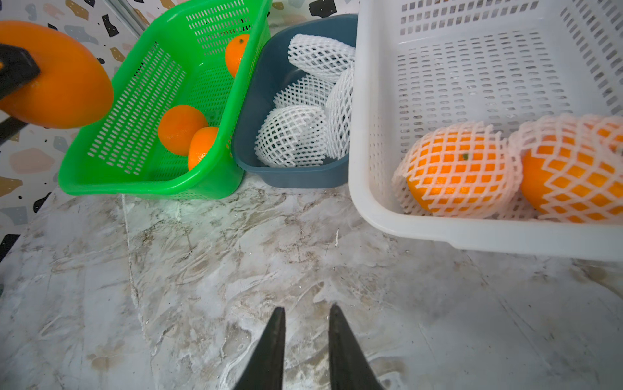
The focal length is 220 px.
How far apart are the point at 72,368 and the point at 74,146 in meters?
0.275

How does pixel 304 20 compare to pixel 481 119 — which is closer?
pixel 481 119

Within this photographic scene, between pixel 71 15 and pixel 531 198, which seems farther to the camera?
pixel 71 15

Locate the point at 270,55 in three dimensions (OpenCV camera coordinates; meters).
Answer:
(-0.056, -0.201, 0.340)

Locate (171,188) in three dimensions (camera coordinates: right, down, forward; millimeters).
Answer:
(-137, -5, 221)

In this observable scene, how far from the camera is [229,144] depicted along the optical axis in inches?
10.43

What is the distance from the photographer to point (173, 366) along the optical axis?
0.246m

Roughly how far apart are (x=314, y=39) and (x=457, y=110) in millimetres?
200

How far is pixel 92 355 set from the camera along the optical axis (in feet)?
0.920

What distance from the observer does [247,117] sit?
28.6cm

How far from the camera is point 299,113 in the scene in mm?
251

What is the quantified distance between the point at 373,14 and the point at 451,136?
0.511 feet

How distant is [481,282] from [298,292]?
0.574 ft

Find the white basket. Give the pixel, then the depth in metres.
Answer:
(471, 232), 0.125 metres

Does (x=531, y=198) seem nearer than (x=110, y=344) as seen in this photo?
Yes

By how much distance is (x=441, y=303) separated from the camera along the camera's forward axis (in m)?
0.200

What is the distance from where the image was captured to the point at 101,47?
0.556m

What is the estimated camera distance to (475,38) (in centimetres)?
30.6
